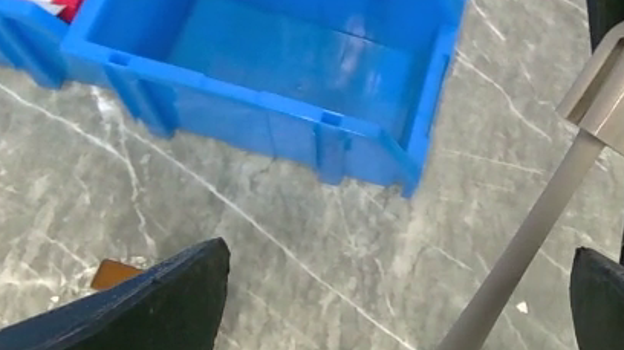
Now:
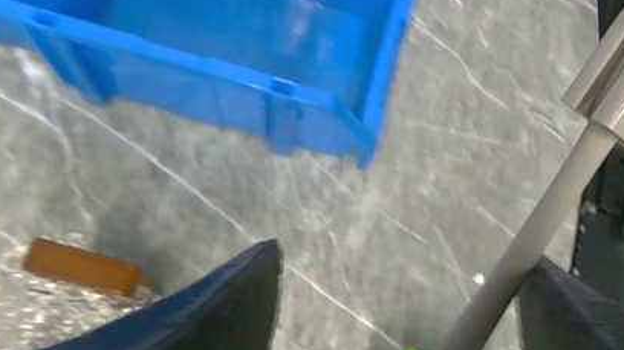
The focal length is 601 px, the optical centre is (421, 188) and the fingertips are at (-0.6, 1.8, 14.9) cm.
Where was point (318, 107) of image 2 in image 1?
[365, 138]
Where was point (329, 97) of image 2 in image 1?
[375, 127]
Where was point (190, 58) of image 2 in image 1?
[247, 93]
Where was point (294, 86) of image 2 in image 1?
[342, 117]
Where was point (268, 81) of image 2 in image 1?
[318, 114]
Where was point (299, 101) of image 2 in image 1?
[347, 132]
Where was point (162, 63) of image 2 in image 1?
[221, 97]
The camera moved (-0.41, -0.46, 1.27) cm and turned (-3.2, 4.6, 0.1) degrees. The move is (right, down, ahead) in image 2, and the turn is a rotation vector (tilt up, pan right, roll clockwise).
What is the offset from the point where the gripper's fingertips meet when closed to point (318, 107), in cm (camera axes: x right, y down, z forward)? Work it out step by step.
In image 1: (365, 138)
Lens distortion: small
Without the rotation = (365, 138) rotated by (3.2, -4.6, -0.1) degrees = (315, 103)
Parallax in y = 103 − 107 = -4 px, too small to triangulate
Depth ≈ 35.8 cm
Right of the camera = (x − centre x) × depth / focal length = (318 − 421) × 35.8 / 601 = -6.1 cm
Down from the camera = (y − centre y) × depth / focal length = (107 − 188) × 35.8 / 601 = -4.8 cm
Offset = (right, down, depth) − fingertips = (-6.1, -4.8, 35.8) − (-0.6, 1.8, 14.9) = (-5.5, -6.6, 20.9) cm
If I closed now, would that point be between the fingertips? no
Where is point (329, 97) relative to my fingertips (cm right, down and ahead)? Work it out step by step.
In image 1: (375, 127)
Lens distortion: small
Without the rotation = (375, 127) rotated by (3.2, -4.6, -0.1) degrees = (325, 92)
Parallax in y = 92 − 97 = -5 px, too small to triangulate
Depth ≈ 35.9 cm
Right of the camera = (x − centre x) × depth / focal length = (329 − 421) × 35.9 / 601 = -5.5 cm
Down from the camera = (y − centre y) × depth / focal length = (97 − 188) × 35.9 / 601 = -5.4 cm
Offset = (right, down, depth) − fingertips = (-5.5, -5.4, 35.9) − (-0.6, 1.8, 14.9) = (-4.9, -7.2, 21.0) cm
If I closed now, would that point be between the fingertips? no
